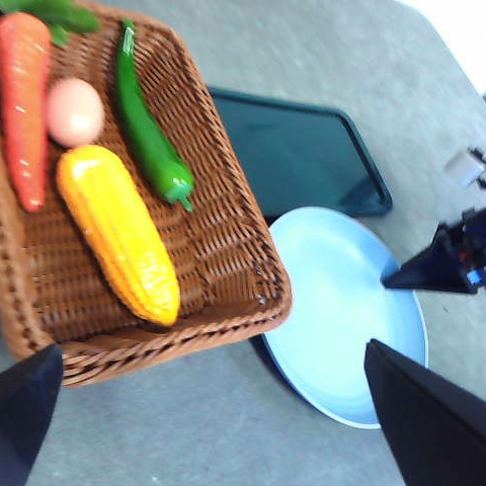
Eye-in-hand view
Q: Compared to the pinkish egg, is the green pepper more to the left or to the right in this photo?
A: Right.
Q: with the corn as reference, is the brown wicker basket at (53, 296) up or down in the image
A: Down.
Q: gripper too close to the brown wicker basket at (53, 296). which way should it move sideways, left or right?
A: Right.
Q: Which sideways direction, as seen in the image, moves the gripper toward the carrot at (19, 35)?
A: Left.
Q: would sliding the corn to the right take it further from the gripper?
A: No.
Q: To drag the pinkish egg across to the brown wicker basket at (53, 296), does it go up or down in the image?
A: Down.
